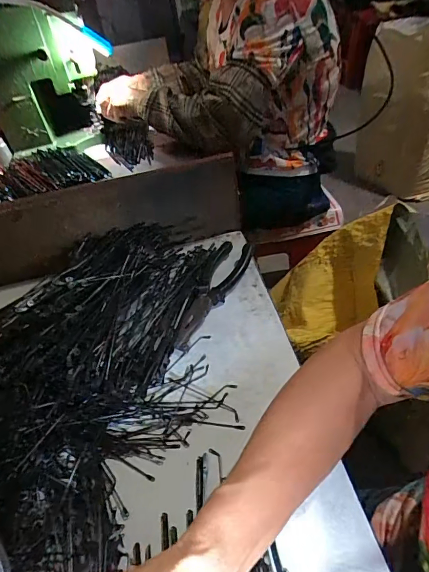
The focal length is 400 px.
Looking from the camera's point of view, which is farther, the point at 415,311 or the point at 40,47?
the point at 40,47

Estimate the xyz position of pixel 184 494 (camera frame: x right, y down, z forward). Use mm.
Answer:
(-25, 174, 333)

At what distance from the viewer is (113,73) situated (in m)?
1.127

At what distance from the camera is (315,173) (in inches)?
38.48

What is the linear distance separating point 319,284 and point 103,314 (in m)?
0.459

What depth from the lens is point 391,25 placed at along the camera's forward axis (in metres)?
1.483

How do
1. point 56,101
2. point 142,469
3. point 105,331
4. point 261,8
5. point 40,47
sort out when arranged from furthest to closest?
point 56,101 > point 40,47 > point 261,8 > point 105,331 > point 142,469

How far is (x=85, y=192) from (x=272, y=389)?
0.358m

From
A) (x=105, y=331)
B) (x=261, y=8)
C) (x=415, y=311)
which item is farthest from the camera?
(x=261, y=8)

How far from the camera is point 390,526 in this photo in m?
0.451

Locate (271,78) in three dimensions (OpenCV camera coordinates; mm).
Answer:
(105, -385, 740)

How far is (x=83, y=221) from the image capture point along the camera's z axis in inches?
21.69

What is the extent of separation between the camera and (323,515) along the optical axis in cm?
30.7

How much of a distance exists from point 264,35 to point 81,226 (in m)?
0.468

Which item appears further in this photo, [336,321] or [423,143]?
[423,143]

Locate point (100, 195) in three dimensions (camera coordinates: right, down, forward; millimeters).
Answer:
(-155, -123, 542)

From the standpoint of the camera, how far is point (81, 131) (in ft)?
3.143

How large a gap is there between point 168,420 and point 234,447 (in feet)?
0.230

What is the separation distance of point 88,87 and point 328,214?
65.7 centimetres

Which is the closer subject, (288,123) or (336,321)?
(336,321)

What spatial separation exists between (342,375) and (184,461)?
0.161m

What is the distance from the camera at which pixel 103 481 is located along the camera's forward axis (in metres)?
0.349

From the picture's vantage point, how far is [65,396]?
0.390 metres
